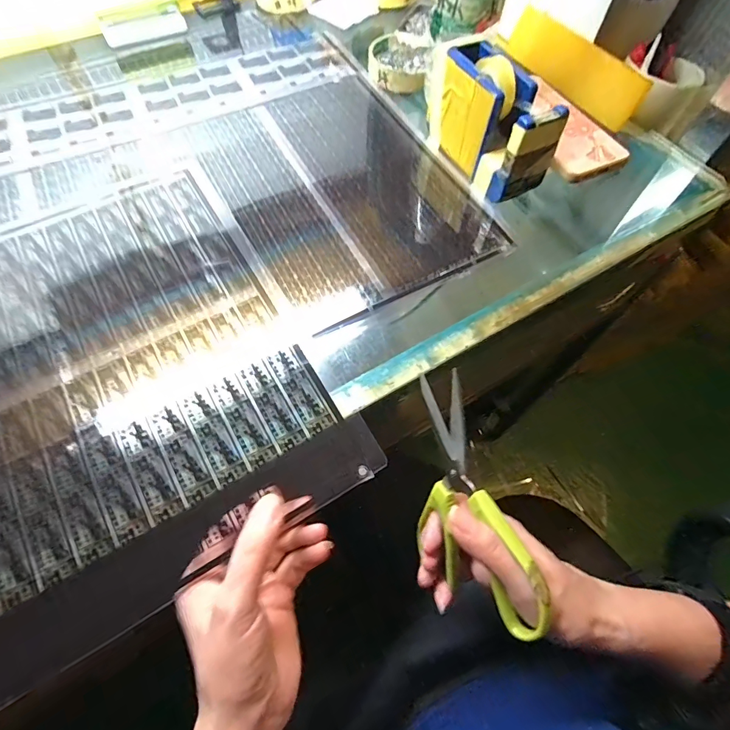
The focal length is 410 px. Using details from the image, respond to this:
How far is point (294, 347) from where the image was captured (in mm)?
307

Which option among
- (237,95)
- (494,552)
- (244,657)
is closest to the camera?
(244,657)

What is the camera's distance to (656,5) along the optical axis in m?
0.453

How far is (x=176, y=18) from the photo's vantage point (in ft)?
1.737

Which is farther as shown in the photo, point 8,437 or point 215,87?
point 215,87

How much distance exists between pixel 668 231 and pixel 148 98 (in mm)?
554

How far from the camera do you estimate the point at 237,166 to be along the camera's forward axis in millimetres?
403

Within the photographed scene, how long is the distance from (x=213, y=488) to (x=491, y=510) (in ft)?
0.568

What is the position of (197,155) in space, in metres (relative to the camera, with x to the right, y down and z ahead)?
(-0.165, -0.206, 0.407)

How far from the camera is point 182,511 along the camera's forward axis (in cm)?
25.8

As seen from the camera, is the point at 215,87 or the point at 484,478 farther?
the point at 484,478

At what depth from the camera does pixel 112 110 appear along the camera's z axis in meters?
0.445

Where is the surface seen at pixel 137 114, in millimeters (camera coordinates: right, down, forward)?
(-245, -270, 445)

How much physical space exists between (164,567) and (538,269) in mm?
605

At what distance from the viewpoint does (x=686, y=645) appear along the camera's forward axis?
0.243 metres

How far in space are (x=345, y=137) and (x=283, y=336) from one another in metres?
0.249

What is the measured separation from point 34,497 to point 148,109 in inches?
16.21

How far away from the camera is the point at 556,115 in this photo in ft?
1.060

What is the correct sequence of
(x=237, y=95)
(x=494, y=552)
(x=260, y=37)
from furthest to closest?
(x=260, y=37) > (x=237, y=95) > (x=494, y=552)

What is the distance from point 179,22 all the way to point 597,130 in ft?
1.739

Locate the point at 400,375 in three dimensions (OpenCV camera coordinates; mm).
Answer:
(27, 8, 308)

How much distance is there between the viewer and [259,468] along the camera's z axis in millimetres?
271

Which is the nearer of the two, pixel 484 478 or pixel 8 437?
pixel 8 437
